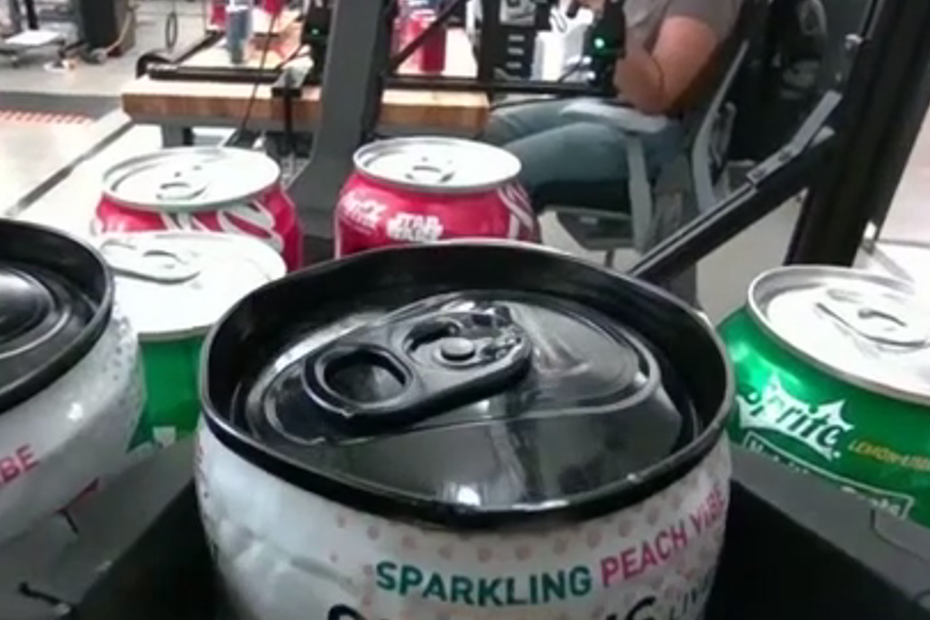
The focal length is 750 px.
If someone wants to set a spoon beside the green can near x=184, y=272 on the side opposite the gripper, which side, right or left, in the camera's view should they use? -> left
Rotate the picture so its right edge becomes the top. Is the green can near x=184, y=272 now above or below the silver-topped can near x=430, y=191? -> below
